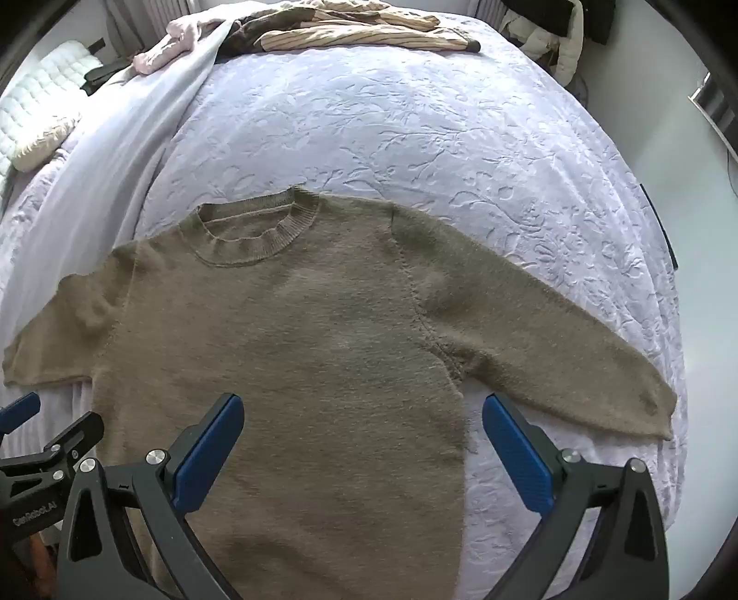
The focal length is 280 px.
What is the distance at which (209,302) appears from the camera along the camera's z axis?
0.26 meters

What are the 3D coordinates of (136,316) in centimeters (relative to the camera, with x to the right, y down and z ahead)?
(-26.8, 0.4, 25.6)

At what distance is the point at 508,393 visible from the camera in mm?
245

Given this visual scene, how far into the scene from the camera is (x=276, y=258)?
0.916 feet

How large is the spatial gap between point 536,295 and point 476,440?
0.563 ft

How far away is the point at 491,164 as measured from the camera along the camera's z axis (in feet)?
1.09

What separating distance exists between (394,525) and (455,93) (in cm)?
63.4

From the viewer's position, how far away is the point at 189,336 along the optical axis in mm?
250

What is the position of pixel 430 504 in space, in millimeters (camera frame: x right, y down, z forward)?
(60, 173, 210)

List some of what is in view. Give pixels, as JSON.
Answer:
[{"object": "tan striped cloth", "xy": [369, 33]}, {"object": "pink cloth", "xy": [166, 46]}]

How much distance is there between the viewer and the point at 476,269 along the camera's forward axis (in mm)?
283

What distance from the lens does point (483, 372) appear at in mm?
251

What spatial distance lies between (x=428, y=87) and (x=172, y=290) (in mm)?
521

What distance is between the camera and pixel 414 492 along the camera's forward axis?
0.21 meters

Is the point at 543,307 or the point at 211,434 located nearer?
the point at 211,434

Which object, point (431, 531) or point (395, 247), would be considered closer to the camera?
point (431, 531)

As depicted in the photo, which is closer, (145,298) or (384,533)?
(384,533)

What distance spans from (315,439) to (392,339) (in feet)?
0.37
